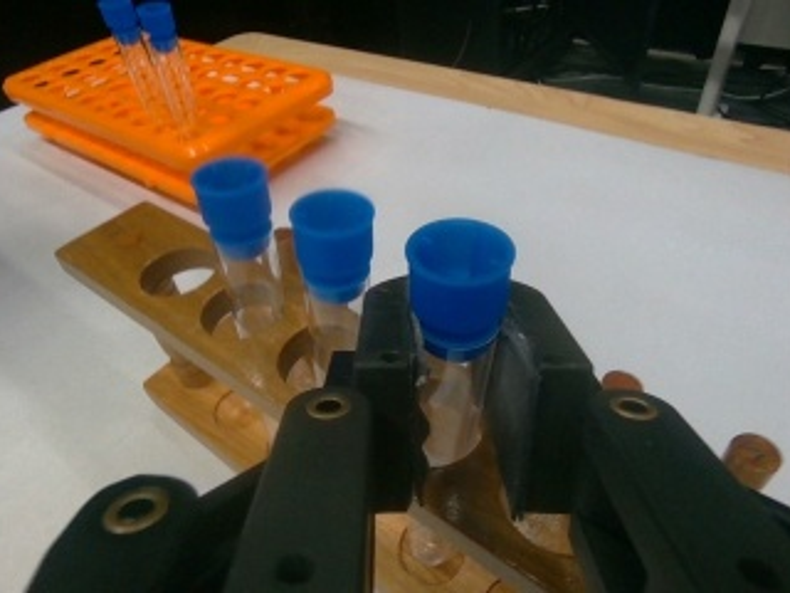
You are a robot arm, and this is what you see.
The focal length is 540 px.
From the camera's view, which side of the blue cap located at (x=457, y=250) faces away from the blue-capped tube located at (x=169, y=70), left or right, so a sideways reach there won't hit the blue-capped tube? right
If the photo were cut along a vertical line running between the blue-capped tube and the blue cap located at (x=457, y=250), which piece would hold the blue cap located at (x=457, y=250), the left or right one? right
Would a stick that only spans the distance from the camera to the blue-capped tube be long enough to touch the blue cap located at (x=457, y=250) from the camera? yes
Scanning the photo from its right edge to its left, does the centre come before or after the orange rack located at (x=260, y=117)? before
